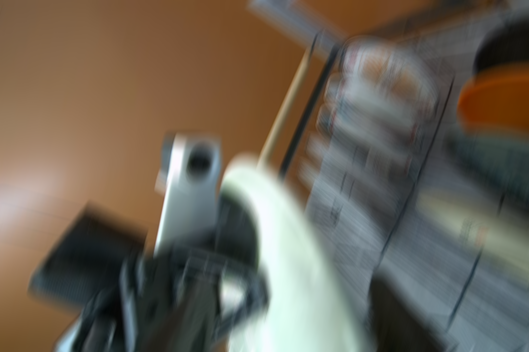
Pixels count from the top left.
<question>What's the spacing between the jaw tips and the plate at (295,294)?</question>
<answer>0.025 metres</answer>
